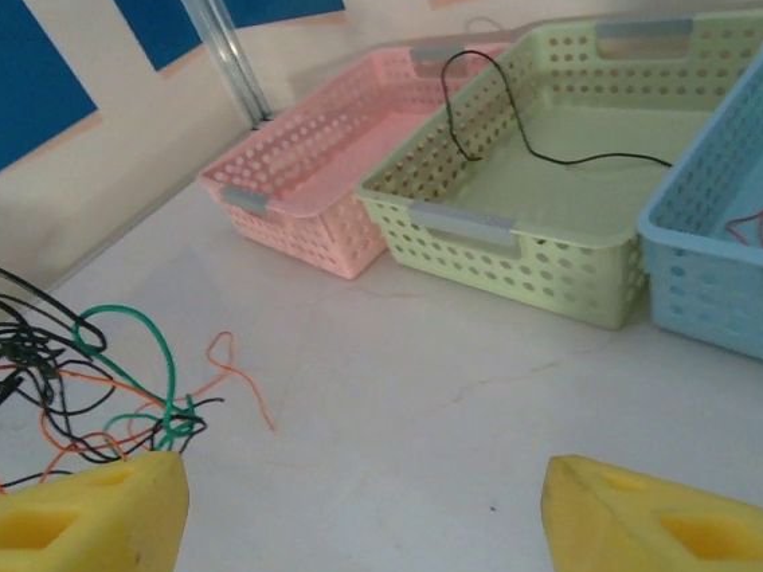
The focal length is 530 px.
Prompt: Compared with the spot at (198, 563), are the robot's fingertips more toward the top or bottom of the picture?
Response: Top

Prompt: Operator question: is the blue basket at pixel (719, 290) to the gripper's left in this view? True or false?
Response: False

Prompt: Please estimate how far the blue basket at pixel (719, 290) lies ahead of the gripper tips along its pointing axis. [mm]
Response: Approx. 169mm

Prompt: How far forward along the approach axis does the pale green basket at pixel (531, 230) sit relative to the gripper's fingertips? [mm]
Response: Approx. 218mm

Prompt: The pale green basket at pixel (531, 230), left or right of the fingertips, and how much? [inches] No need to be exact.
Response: Right by 4in

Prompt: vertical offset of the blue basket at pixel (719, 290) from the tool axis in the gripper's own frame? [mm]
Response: Down by 47mm

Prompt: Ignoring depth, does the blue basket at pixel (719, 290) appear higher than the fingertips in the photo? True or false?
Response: True

